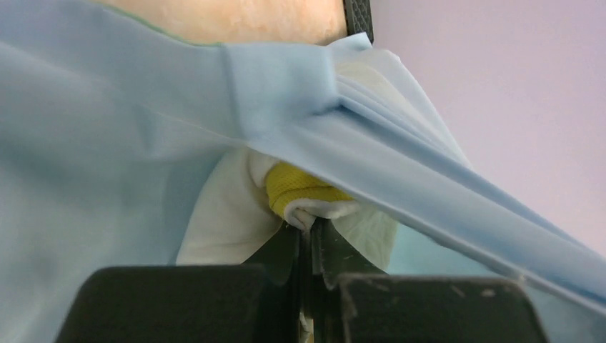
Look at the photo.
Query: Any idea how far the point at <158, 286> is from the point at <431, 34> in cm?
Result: 72.4 centimeters
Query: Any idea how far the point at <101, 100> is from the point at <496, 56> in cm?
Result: 68.1 centimeters
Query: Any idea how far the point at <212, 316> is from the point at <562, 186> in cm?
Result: 77.3 centimeters
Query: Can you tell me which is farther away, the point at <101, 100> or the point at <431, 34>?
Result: The point at <431, 34>
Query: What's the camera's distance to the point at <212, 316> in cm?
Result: 3.0 centimeters
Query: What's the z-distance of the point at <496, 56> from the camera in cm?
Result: 60.0 centimeters
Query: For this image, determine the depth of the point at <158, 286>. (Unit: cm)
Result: 3.2 centimeters
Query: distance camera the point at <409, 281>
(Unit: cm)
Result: 3.3 centimeters
